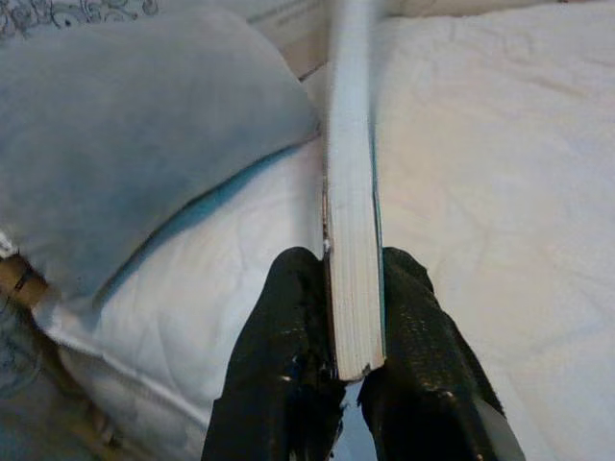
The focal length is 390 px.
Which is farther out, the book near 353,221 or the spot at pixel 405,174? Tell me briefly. I'd go with the spot at pixel 405,174.
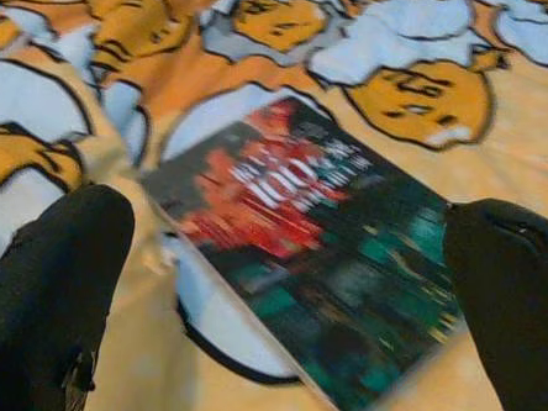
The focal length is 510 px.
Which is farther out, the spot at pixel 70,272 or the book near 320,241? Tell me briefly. I'd go with the book near 320,241.
